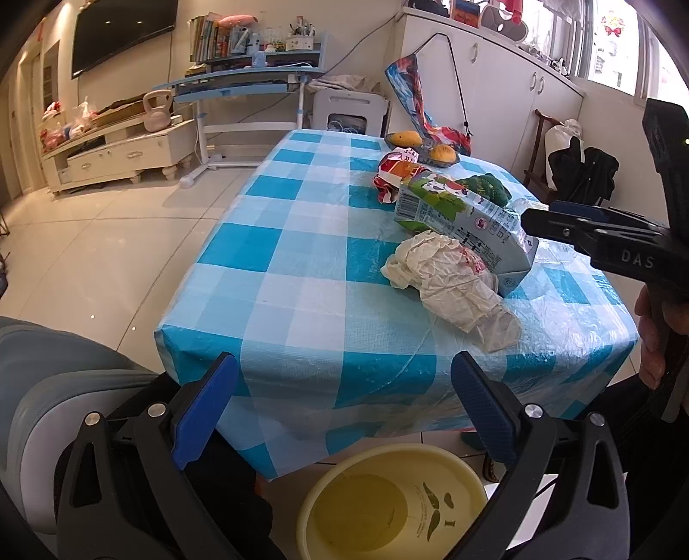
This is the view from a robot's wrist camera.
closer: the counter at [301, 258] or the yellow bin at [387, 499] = counter
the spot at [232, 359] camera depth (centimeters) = 10.8
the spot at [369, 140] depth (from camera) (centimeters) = 47.1
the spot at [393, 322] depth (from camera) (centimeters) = 16.3
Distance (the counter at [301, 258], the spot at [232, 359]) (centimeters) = 10.6
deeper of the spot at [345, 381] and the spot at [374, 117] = spot at [374, 117]
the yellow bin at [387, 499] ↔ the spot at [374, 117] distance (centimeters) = 144.5
